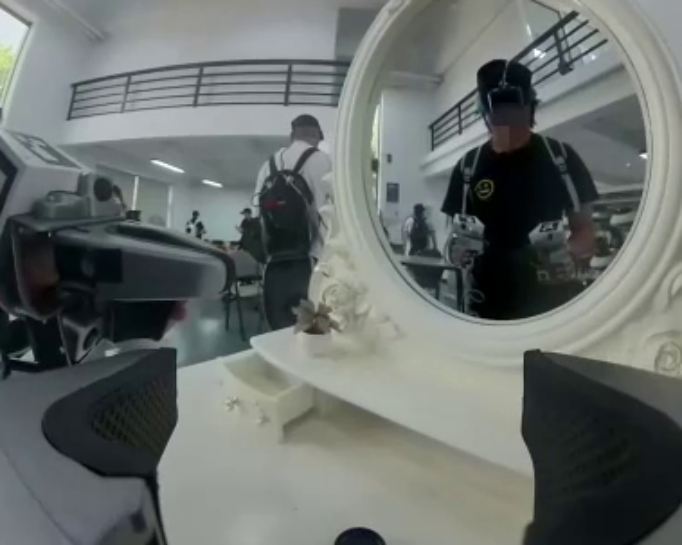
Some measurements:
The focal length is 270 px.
From where this photo was taken, how far away is the spot at column 254, row 346? Answer: Roughly 50.9 cm from the viewpoint.
From where this photo was taken, how far away is the spot at column 349, row 364? Answer: Roughly 47.2 cm from the viewpoint.
From where this photo was taken, how far away is the spot at column 344, row 213? Answer: Roughly 49.1 cm from the viewpoint.
From where this photo was taken, how far away is the spot at column 371, row 89? Answer: Roughly 44.7 cm from the viewpoint.
From where this photo was taken, how far away is the spot at column 353, row 125? Answer: Roughly 46.7 cm from the viewpoint.
From where this photo was taken, how far away is the spot at column 231, row 402? Answer: Roughly 40.6 cm from the viewpoint.
